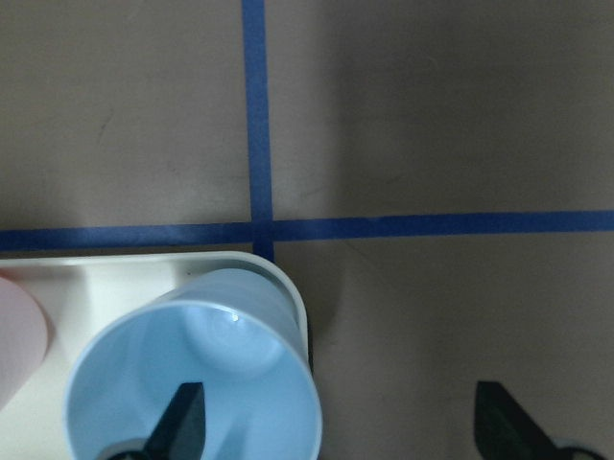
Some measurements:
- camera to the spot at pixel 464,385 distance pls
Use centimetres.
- 22.3 cm.
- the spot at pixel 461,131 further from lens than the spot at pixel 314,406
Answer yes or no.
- Yes.
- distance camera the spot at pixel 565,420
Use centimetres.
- 22.7 cm.
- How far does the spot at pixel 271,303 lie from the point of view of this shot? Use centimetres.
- 16.9 cm.
